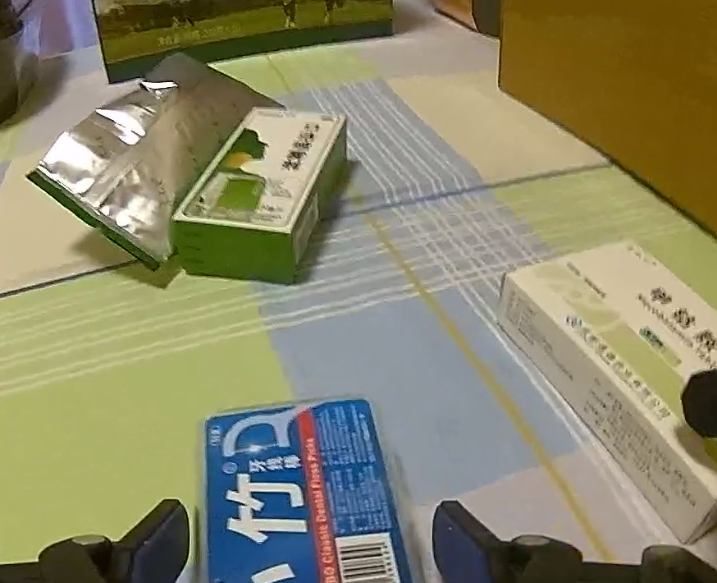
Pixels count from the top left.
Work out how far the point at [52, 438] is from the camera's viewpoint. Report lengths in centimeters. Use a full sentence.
From where the picture was taken, the point at [52, 438] is about 20.3 centimeters away.
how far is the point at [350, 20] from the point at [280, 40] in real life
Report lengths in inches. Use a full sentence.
Going straight from the point at [280, 40] to the point at [350, 20] covers 2.7 inches.
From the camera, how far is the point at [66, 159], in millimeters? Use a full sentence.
The depth of the point at [66, 159] is 271 millimeters.
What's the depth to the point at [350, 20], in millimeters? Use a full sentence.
The z-distance from the camera to the point at [350, 20] is 540 millimeters.
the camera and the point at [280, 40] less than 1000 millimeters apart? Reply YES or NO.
YES.
